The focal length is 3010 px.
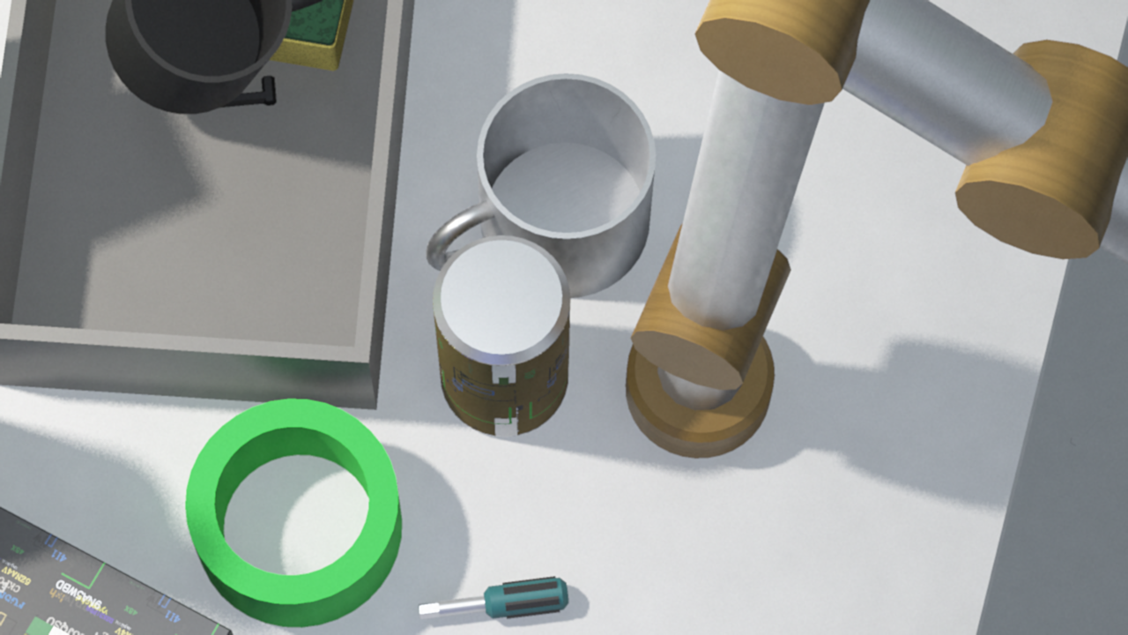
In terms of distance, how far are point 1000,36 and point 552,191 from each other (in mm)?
258

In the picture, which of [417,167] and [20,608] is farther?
[417,167]

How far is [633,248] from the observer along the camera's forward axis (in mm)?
1546

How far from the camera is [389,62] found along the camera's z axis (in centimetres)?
153.1

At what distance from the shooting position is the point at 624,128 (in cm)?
154.3

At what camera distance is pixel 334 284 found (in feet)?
5.141

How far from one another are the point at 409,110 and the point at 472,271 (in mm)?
187

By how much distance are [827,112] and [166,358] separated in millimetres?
379

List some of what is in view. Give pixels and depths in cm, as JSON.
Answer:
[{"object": "screwdriver", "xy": [507, 600], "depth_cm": 149.6}]

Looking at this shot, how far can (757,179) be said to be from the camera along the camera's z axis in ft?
3.991

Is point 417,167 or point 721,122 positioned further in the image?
point 417,167

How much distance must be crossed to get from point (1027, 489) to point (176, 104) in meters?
0.955

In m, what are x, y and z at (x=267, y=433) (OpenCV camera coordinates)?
(-0.147, 0.058, 1.496)

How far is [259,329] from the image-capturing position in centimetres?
155.8

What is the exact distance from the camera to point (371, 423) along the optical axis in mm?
1545

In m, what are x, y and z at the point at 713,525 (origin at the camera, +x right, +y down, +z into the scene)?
(0.076, 0.105, 1.528)

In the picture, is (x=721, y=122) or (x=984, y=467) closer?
(x=721, y=122)

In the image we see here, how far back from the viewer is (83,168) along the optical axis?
158.8cm
